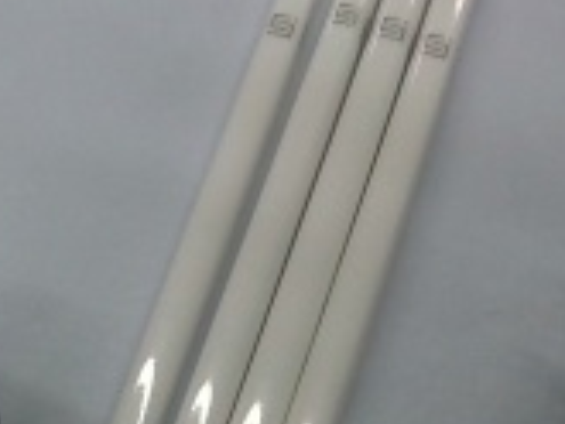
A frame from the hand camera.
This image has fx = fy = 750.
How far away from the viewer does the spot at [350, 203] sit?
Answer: The depth of the spot at [350, 203] is 11.4 cm.
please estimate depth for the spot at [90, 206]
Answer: The camera is separated from the spot at [90, 206] by 11.8 cm.
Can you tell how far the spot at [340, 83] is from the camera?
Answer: Relative to the camera, the spot at [340, 83] sits at a depth of 12.6 cm.
